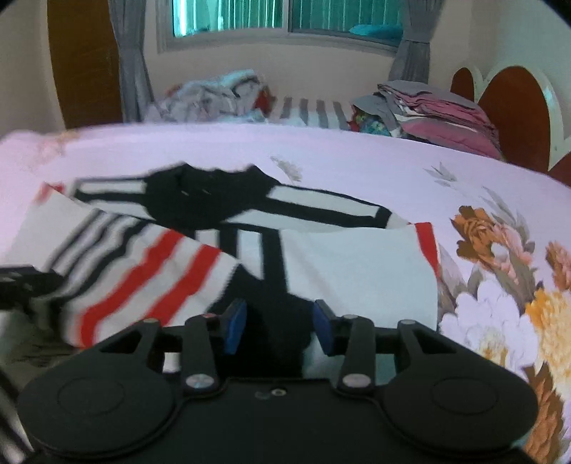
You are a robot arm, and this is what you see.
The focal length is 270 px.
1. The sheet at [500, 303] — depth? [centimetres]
About 18 cm
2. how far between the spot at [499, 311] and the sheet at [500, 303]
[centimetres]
About 1 cm
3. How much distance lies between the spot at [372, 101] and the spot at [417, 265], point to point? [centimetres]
About 112 cm
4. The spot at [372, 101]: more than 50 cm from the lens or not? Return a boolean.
True
